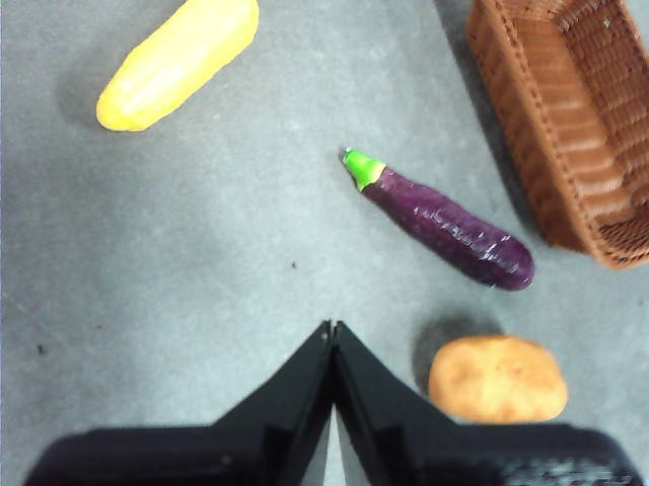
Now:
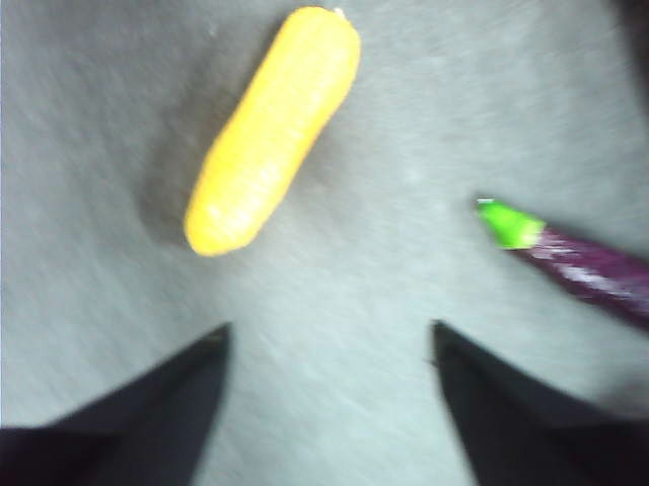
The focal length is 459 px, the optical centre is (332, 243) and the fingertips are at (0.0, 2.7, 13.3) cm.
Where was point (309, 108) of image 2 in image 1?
[218, 35]
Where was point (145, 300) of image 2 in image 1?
[46, 163]
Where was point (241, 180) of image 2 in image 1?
[153, 67]
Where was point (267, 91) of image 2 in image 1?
[184, 17]
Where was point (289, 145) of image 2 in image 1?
[197, 56]
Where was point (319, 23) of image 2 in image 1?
out of view
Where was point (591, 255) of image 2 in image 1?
[420, 191]
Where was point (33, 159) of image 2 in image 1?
out of view
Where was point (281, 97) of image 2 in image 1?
[195, 22]
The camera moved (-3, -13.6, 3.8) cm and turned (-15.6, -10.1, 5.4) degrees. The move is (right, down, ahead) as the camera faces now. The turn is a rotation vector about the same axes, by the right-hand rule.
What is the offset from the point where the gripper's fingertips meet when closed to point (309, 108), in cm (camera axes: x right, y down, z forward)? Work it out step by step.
Match in image 1: (218, 35)
Lens distortion: small
With the camera's turn undone = (218, 35) rotated by (15.6, 10.1, -5.4) degrees = (261, -120)
Parallax in y = -120 - 108 = -228 px
Pixels from centre = -120 - 243 = -363 px
Depth = (focal length * move down - pixels from centre * move ahead) / parallax = (459 * (-13.6) - (-363) * 3.8) / (-228) = (-6242.4 - (-1379.4)) / (-228) = -4863 / (-228) = 21.3 cm
Right of the camera = (x - centre x) * depth / focal length = (309 - 332) * 21.3 / 459 = -1.1 cm
Down from the camera = (y - centre y) * depth / focal length = (108 - 243) * 21.3 / 459 = -6.3 cm
From the fingertips = (right, down, depth) - fingertips = (-1.1, -6.3, 21.3) - (0.0, 2.7, 13.3) = (-1.1, -9.0, 8.0) cm
If I closed now, would that point be between the fingertips? no
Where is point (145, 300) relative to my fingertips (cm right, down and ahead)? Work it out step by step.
Match in image 1: (46, 163)
Lens distortion: small
With the camera's turn undone = (46, 163) rotated by (15.6, 10.1, -5.4) degrees = (120, 63)
Parallax in y = 63 - 300 = -237 px
Pixels from centre = 63 - 243 = -180 px
Depth = (focal length * move down - pixels from centre * move ahead) / parallax = (459 * (-13.6) - (-180) * 3.8) / (-237) = (-6242.4 - (-684)) / (-237) = -5558.4 / (-237) = 23.5 cm
Right of the camera = (x - centre x) * depth / focal length = (145 - 332) * 23.5 / 459 = -9.6 cm
Down from the camera = (y - centre y) * depth / focal length = (300 - 243) * 23.5 / 459 = 2.9 cm
From the fingertips = (right, down, depth) - fingertips = (-9.6, 2.9, 23.5) - (0.0, 2.7, 13.3) = (-9.6, 0.2, 10.2) cm
If I closed now, would that point be between the fingertips? no
